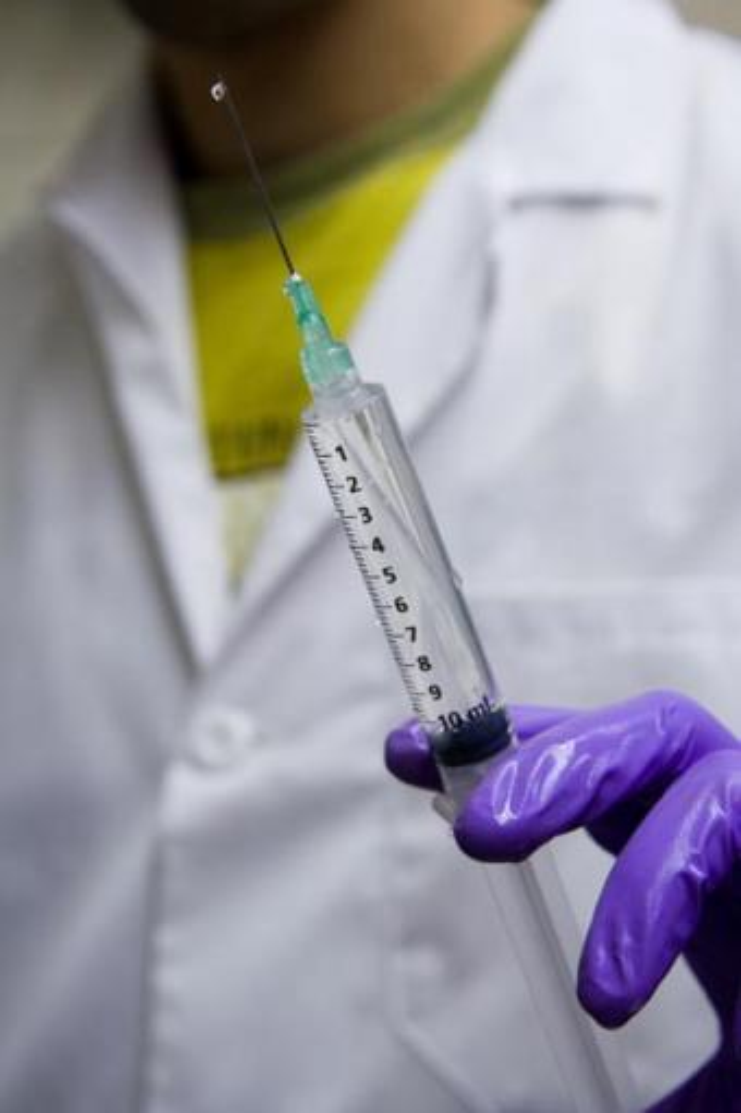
Relative to the camera, the syringe barrel at [410, 580] sits at a depth of 466 mm.
Of pixel [184, 190] and pixel [667, 264], the lower depth value goes to pixel [667, 264].
Comparing how far pixel [234, 306] and pixel [537, 593] are from the camera, the farther is pixel [234, 306].
